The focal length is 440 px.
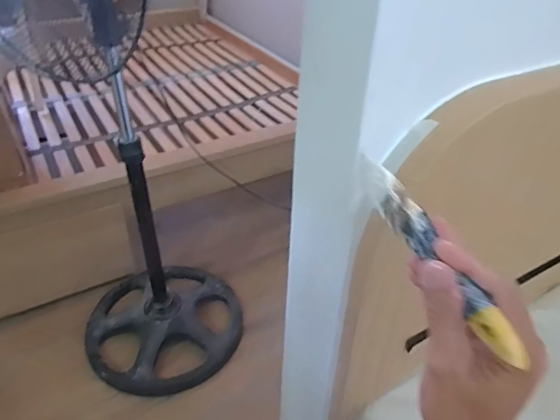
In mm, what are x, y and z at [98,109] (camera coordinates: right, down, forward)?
(-665, -369, 1615)

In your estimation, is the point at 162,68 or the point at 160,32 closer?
the point at 162,68

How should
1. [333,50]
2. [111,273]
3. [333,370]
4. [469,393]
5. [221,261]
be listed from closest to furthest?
[469,393]
[333,50]
[333,370]
[111,273]
[221,261]

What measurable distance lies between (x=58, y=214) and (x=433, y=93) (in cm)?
98.8

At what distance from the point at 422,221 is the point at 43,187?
1029mm

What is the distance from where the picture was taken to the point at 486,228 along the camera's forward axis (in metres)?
0.827

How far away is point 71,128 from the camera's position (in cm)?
156.2

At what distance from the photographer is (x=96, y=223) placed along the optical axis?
3.860 feet

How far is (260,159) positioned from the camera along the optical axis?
4.209 feet

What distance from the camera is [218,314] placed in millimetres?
1203

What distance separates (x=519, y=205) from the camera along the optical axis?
2.652 ft

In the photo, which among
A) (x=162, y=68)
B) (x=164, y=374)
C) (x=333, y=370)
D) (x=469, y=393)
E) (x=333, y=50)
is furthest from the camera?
(x=162, y=68)

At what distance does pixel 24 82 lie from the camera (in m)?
1.666

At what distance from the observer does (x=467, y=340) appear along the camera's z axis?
0.279 metres

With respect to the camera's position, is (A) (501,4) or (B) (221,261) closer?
(A) (501,4)

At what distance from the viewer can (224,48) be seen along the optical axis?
2123mm

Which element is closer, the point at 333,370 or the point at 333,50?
the point at 333,50

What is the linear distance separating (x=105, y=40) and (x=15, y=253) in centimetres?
70.0

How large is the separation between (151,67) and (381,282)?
5.584ft

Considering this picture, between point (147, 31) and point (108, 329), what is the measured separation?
1.665 meters

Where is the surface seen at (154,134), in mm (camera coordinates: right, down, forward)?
(-421, -255, 1477)

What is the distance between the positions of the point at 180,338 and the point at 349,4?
0.957 meters

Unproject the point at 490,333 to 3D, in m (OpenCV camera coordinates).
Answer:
(0.128, 0.075, 0.271)
